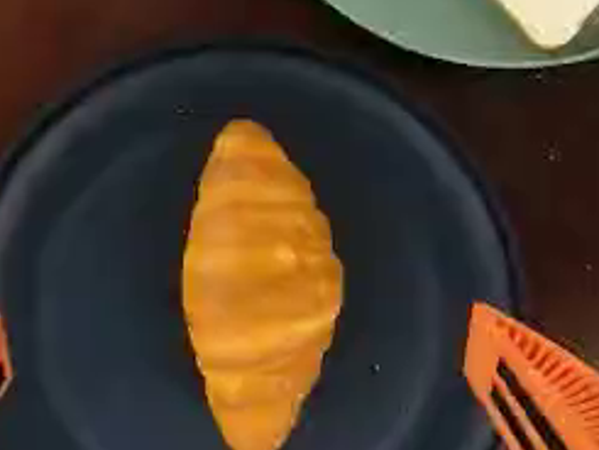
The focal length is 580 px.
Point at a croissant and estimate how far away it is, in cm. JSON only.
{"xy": [257, 267], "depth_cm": 22.7}
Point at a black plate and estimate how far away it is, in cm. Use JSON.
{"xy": [101, 448], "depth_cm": 27.2}
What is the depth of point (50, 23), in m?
0.286
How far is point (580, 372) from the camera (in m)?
0.139
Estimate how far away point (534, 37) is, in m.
0.255
